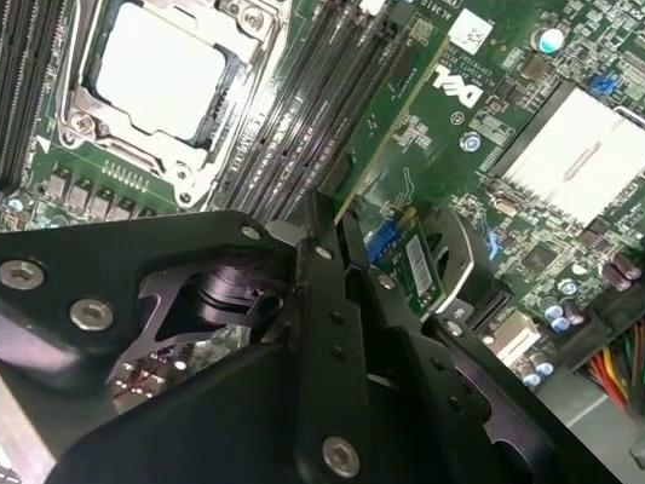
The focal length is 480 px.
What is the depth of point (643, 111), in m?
0.18
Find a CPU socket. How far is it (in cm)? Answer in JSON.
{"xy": [176, 50], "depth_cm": 18.0}
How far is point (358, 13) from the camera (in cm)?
17.2
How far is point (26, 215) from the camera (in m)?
0.23
